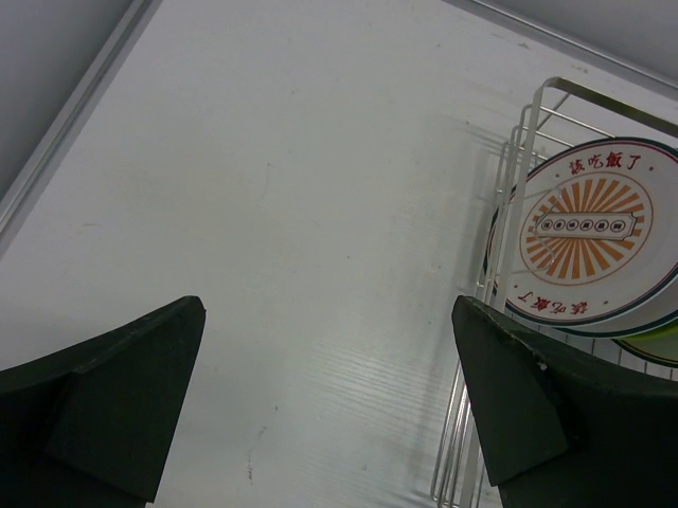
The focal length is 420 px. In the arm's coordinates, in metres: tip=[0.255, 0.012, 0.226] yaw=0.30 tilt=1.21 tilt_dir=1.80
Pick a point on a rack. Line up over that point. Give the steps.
Rack: at (458, 486)
Where the gripper would land: (286, 359)
Error right in the image ≈ 0.152 m
Error up in the image ≈ -0.108 m
Image right, in the arm's axes = (cos(yaw), sin(yaw)) = (cos(0.30), sin(0.30)) = (0.955, 0.296)
Image up, in the arm's axes = (-sin(yaw), cos(yaw)) = (-0.296, 0.955)
Move = error right × image right + error up × image up = 0.152 × (0.955, 0.296) + (-0.108) × (-0.296, 0.955) = (0.177, -0.058) m
Target = tip + move = (0.255, 0.012) + (0.177, -0.058) = (0.432, -0.046) m
Distance to move = √(0.177² + (-0.058)²) = 0.186 m
Lined up already (within 0.02 m)? 0.186 ≥ 0.02, so no
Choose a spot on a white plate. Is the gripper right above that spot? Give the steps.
White plate: at (601, 256)
Where the gripper would land: (286, 359)
Error right in the image ≈ 0.239 m
Error up in the image ≈ 0.073 m
Image right, in the arm's axes = (cos(yaw), sin(yaw)) = (cos(0.30), sin(0.30)) = (0.955, 0.296)
Image up, in the arm's axes = (-sin(yaw), cos(yaw)) = (-0.296, 0.955)
Move = error right × image right + error up × image up = 0.239 × (0.955, 0.296) + 0.073 × (-0.296, 0.955) = (0.207, 0.140) m
Target = tip + move = (0.255, 0.012) + (0.207, 0.140) = (0.462, 0.152) m
Distance to move = √(0.207² + 0.140²) = 0.250 m
Lined up (within 0.02 m)? 0.250 ≥ 0.02, so no
